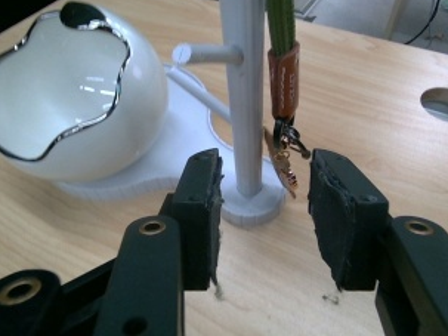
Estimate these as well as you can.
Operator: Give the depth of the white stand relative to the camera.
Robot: Approx. 0.241 m
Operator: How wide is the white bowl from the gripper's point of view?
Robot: Approx. 0.121 m
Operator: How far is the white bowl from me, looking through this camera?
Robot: Approx. 0.277 m
